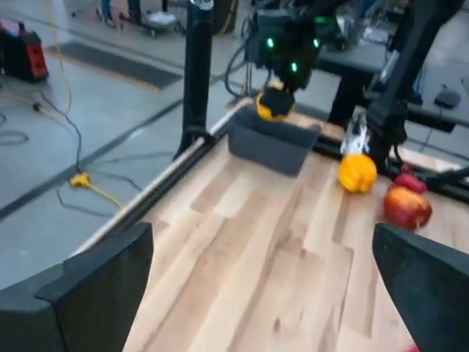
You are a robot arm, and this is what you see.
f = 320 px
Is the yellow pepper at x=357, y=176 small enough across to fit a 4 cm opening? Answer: No
